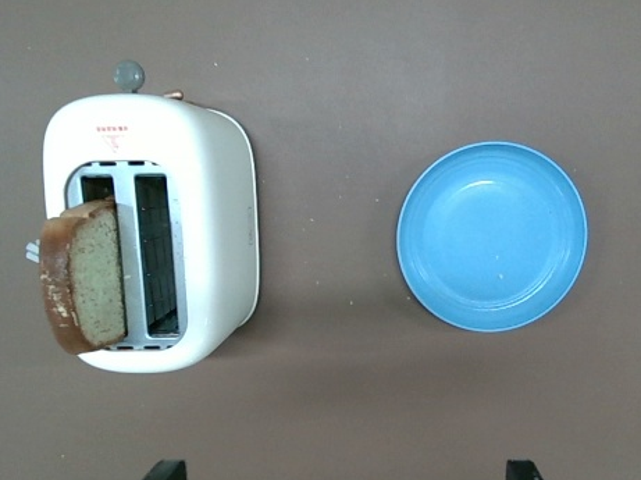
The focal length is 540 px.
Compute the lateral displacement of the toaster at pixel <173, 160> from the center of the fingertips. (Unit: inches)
left: 5.9 inches
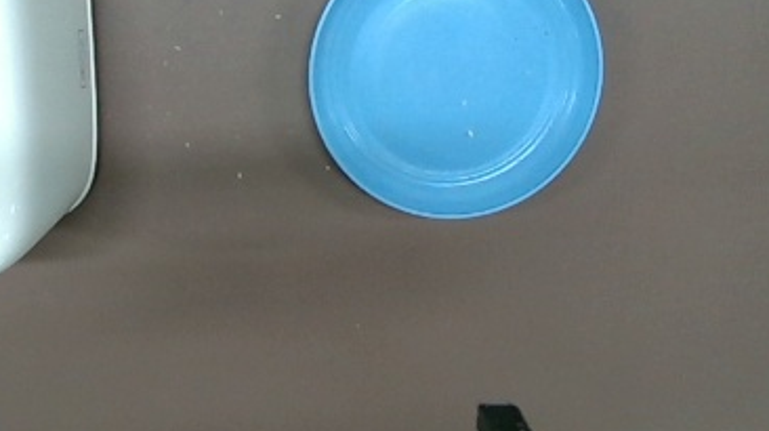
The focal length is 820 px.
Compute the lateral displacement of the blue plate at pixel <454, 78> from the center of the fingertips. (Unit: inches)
right: 4.8 inches
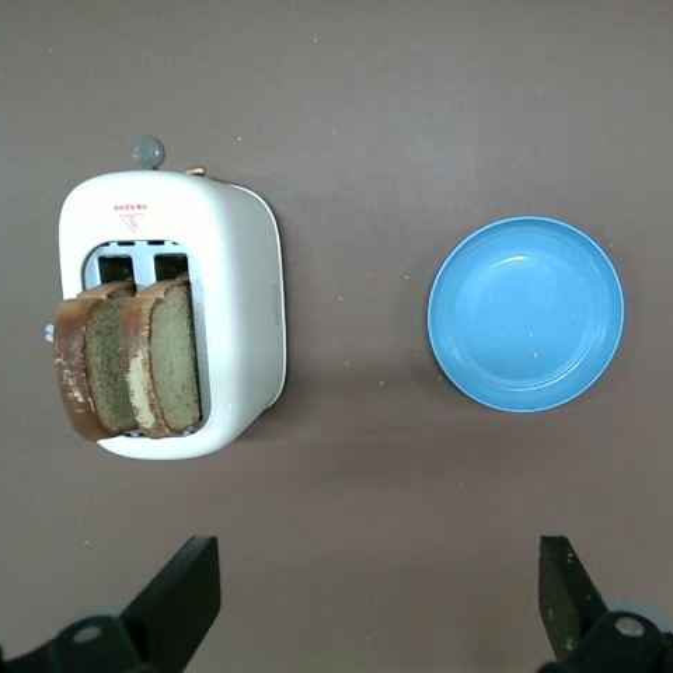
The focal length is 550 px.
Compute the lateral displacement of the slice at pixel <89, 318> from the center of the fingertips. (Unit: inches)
left: 8.0 inches
